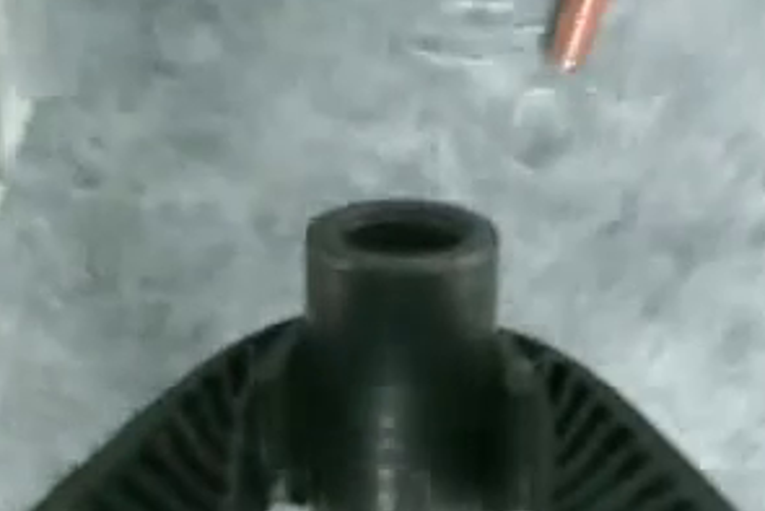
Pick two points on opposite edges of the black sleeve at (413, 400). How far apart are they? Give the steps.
Physical size ~ 2.4 cm
Opposite edges: (286, 400), (522, 400)
Size in the image = 522 - 286 = 236 px
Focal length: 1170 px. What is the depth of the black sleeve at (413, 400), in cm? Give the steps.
Distance from the camera = focal length * physical size / size in the image = 1170 * 2.4 / 236 = 11.9 cm
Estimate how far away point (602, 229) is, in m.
0.260
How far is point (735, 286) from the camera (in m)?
0.259
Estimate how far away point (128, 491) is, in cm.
9.7
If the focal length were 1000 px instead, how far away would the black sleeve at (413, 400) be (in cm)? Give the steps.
Distance from the camera = focal length * physical size / size in the image = 1000 * 2.4 / 236 = 10.2 cm
